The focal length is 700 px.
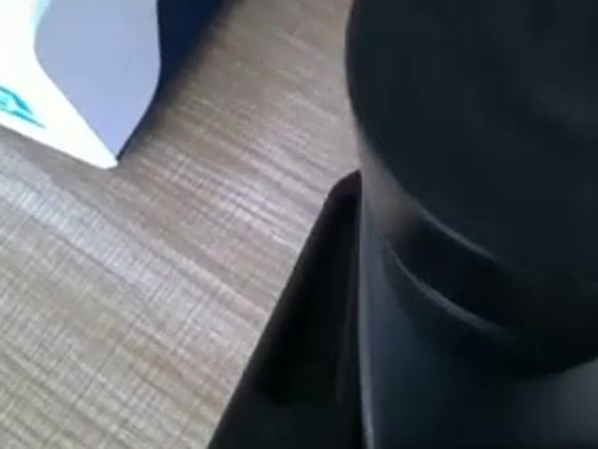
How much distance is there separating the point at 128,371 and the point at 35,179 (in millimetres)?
63

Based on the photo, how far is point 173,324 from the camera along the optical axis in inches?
7.34

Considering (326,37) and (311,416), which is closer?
(311,416)

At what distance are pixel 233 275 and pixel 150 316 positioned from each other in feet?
0.08

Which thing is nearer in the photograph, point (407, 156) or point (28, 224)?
point (407, 156)

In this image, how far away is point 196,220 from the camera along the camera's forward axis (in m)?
0.20

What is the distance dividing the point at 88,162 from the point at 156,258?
0.04 meters

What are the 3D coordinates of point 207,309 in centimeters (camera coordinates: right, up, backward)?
(-2.2, -2.2, -18.6)

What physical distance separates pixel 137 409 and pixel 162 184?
0.06 meters

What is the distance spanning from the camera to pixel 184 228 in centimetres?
19.5

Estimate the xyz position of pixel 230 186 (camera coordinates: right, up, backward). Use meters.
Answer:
(-0.017, 0.010, -0.196)

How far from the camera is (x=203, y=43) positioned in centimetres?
21.3

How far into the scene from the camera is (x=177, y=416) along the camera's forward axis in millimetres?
178

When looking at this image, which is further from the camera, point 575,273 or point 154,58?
point 154,58

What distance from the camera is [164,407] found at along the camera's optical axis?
180mm

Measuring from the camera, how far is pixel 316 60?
20.4cm

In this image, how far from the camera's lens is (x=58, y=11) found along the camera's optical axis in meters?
0.16
